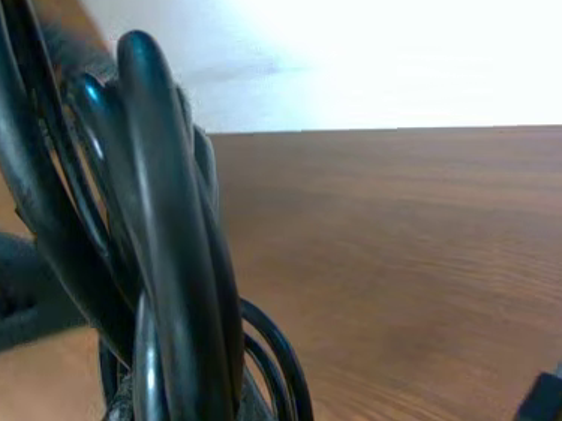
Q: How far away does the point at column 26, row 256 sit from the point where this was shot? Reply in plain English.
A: About 9.6 centimetres from the camera.
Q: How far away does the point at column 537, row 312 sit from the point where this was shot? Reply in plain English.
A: About 44.1 centimetres from the camera.
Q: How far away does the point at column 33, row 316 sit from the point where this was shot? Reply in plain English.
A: About 10.4 centimetres from the camera.
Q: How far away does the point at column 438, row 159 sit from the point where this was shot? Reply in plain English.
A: About 65.4 centimetres from the camera.
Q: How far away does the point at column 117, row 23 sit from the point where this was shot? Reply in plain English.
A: About 96.7 centimetres from the camera.
